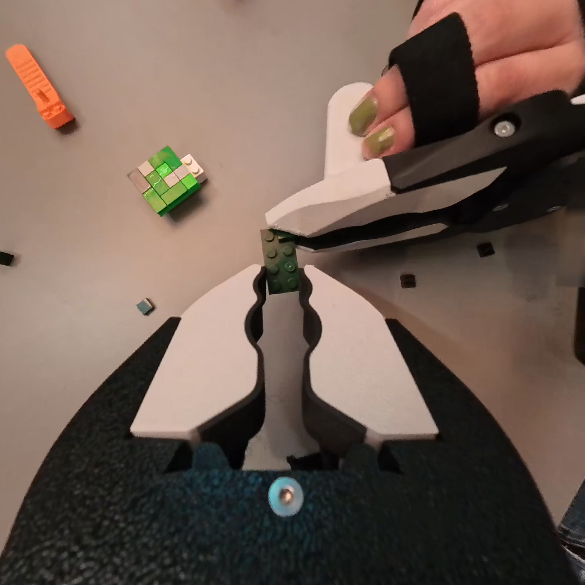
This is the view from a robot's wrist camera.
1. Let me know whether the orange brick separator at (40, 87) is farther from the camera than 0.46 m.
no
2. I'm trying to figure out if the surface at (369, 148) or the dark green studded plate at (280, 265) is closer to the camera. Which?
the surface at (369, 148)
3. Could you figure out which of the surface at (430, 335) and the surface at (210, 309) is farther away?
the surface at (430, 335)
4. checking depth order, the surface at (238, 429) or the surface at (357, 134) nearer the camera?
the surface at (238, 429)
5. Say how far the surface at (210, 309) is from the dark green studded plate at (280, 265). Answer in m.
roughly 0.054 m
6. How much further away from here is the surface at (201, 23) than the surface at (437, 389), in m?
roughly 0.143 m
